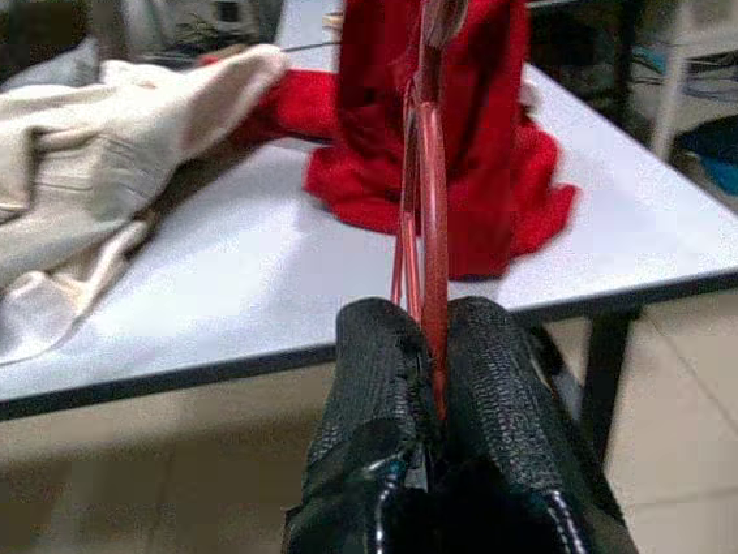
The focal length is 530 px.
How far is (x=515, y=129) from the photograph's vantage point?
0.851 ft

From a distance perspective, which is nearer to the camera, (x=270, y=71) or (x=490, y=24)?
(x=490, y=24)

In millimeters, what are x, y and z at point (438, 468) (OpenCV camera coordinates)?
(8, 22, 61)

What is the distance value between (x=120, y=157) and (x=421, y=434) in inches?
15.09

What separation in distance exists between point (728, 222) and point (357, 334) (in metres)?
0.34

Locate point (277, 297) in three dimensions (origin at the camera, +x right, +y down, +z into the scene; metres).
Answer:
(-0.056, 0.013, 0.322)

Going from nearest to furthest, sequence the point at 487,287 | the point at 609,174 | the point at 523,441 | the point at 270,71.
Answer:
the point at 523,441, the point at 487,287, the point at 609,174, the point at 270,71

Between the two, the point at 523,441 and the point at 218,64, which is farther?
the point at 218,64

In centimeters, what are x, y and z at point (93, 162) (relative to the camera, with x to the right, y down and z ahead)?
(-20.1, -8.4, 38.7)

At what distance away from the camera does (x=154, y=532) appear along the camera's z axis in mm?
1027

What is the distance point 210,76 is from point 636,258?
366 millimetres

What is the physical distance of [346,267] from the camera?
1.102ft

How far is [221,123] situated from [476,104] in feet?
0.98

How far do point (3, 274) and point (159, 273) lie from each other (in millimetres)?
91

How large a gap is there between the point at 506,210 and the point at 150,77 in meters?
0.57

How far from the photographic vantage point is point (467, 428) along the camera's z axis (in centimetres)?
6.3

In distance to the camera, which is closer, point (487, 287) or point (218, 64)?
point (487, 287)

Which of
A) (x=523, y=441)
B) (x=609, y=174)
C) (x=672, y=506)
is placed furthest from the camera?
(x=672, y=506)

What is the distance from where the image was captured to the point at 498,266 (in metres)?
0.30

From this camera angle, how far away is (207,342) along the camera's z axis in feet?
0.97

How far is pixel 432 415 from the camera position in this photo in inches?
2.54

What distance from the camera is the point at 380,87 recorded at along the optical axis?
1.121 ft

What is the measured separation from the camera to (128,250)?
39.3cm
